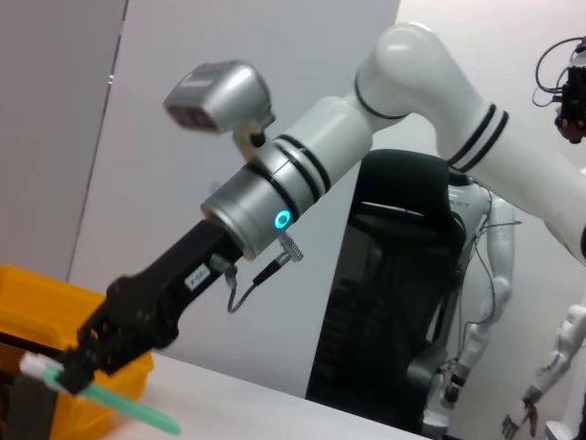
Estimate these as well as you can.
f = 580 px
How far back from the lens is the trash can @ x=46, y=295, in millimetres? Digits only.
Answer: 667
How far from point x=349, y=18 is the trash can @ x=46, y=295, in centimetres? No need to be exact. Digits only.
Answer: 55
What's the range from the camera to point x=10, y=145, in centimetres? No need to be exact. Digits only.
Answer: 69
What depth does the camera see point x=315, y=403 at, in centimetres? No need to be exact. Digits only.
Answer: 81
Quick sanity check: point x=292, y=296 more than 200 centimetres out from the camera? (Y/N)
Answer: N
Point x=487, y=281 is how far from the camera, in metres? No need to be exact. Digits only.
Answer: 2.46
